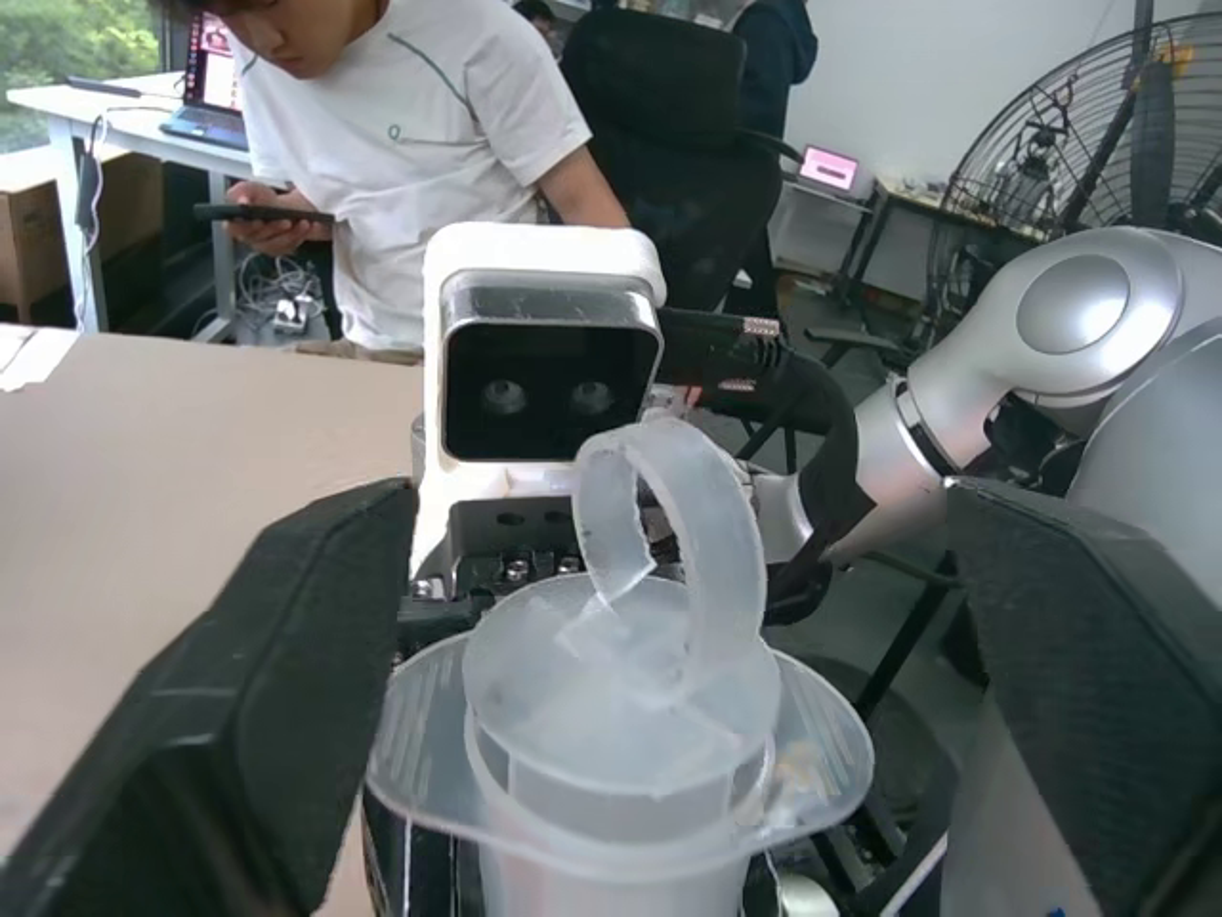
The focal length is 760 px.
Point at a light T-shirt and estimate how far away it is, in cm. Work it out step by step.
Location: (443, 113)
Opposite edges: (312, 202), (561, 77)
Size in the image = sqrt((561 - 312)**2 + (202 - 77)**2) = 279 px
True size ~ 37.4 cm
Depth = focal length * true size / size in the image = 760 * 37.4 / 279 = 101.9 cm
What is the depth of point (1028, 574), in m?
0.082
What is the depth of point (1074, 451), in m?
0.285
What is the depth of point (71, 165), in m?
1.239
